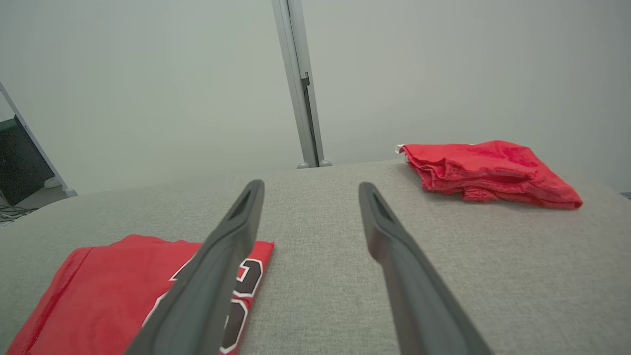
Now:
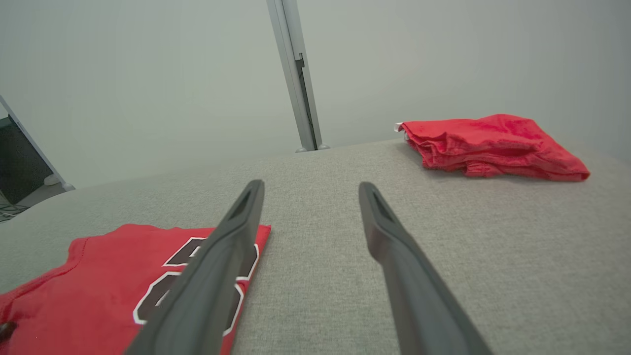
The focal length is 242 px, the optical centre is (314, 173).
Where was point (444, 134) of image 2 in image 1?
[443, 159]
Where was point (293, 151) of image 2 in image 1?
[295, 166]
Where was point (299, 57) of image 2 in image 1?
[305, 76]
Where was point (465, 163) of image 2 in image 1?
[463, 188]
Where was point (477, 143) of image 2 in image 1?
[474, 170]
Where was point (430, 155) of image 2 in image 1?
[429, 178]
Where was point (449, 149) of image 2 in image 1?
[448, 174]
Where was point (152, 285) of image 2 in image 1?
[158, 299]
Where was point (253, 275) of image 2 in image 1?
[256, 291]
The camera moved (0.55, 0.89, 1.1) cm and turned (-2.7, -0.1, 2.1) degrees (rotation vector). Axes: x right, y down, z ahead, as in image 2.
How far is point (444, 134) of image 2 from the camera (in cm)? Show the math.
Match in image 1: (443, 159)
Lens distortion: small
Without the rotation = (443, 159) rotated by (2.7, 0.1, -2.1) degrees = (443, 143)
Parallax in y = 143 - 134 = 9 px, too small to triangulate
Depth ≈ 26.0 cm
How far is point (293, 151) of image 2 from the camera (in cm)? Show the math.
Match in image 1: (295, 166)
Lens distortion: small
Without the rotation = (295, 166) rotated by (2.7, 0.1, -2.1) degrees = (295, 155)
Parallax in y = 155 - 151 = 4 px, too small to triangulate
Depth ≈ 76.1 cm
